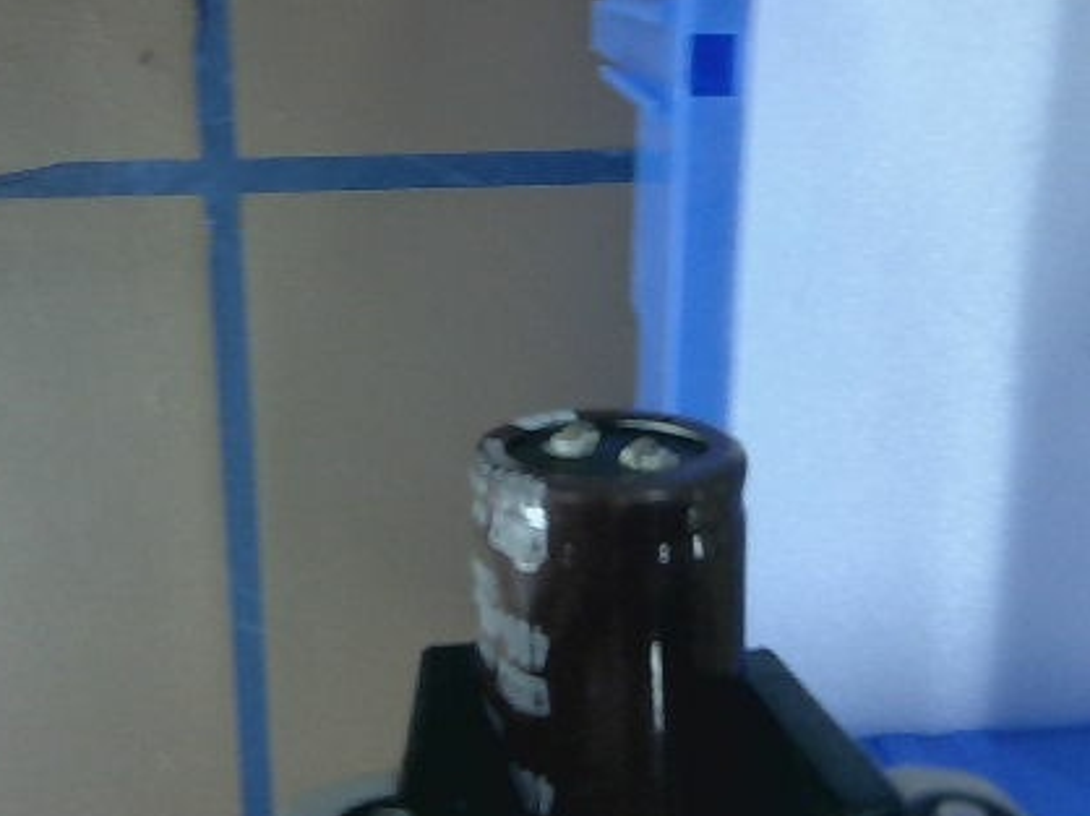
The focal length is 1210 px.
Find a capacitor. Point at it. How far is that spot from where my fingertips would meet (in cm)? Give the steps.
Where the fingertips would meet: at (605, 716), depth ≈ 16.0 cm
Capacitor: at (608, 525), depth ≈ 12.7 cm
Forward = object depth - fingertip depth = 12.7 - 16.0 = -3.3 cm
Right of the fingertips ≈ -0.2 cm
Down from the fingertips ≈ -3.2 cm
Distance = sqrt(forward^2 + right^2 + down^2) = sqrt((-3.3)^2 + (-0.2)^2 + (-3.2)^2) = 4.6 cm
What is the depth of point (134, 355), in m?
0.348
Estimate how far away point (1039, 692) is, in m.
0.380
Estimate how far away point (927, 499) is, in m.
0.361
